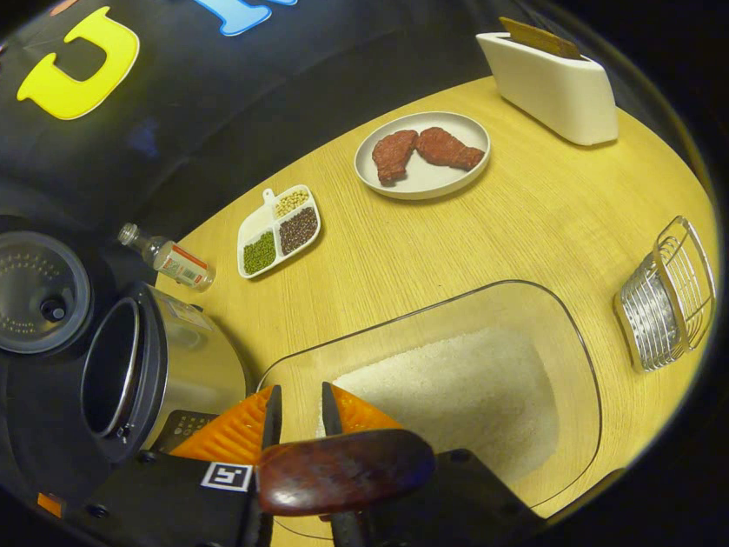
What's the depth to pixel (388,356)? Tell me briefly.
26.2 centimetres.
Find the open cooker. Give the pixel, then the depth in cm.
(152,372), 16.7 centimetres
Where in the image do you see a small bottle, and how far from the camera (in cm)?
(168,259), 37.4 centimetres
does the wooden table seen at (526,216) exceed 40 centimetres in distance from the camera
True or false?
False
